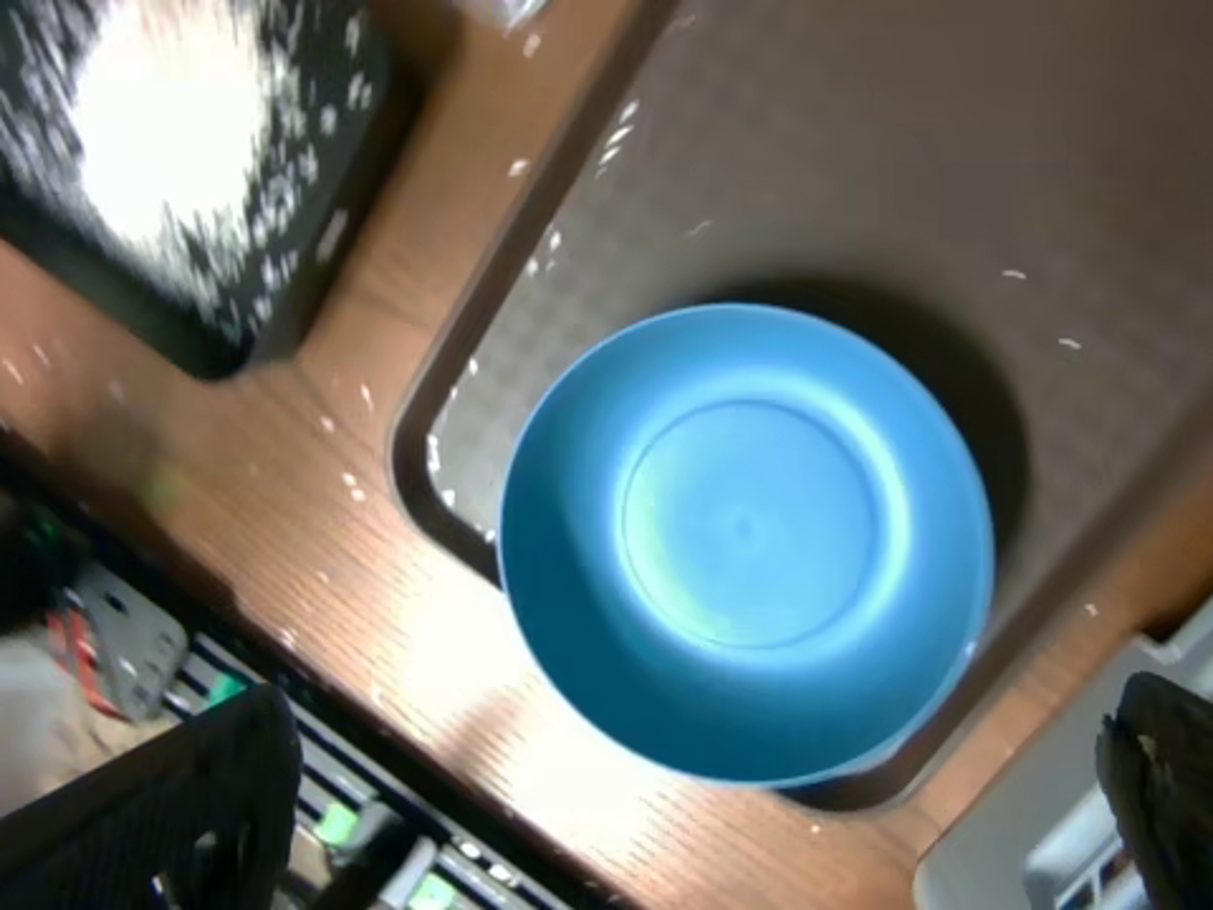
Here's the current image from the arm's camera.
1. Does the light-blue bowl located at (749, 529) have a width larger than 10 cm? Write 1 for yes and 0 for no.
1
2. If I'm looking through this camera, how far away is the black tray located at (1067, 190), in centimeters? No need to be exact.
around 33 cm
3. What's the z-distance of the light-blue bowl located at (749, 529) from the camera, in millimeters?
around 378 mm
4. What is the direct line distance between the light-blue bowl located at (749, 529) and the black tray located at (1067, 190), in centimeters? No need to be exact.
around 20 cm
